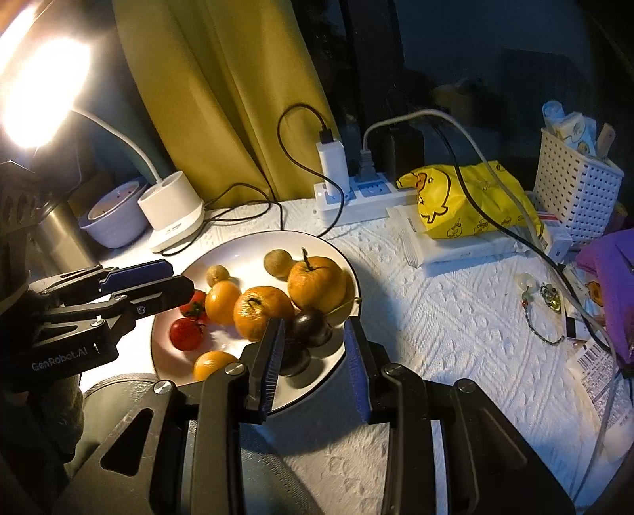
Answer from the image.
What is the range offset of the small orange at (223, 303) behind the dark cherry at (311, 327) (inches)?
1.1 inches
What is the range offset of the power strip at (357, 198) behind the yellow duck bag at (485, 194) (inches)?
3.7 inches
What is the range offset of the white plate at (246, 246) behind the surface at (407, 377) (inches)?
6.6 inches
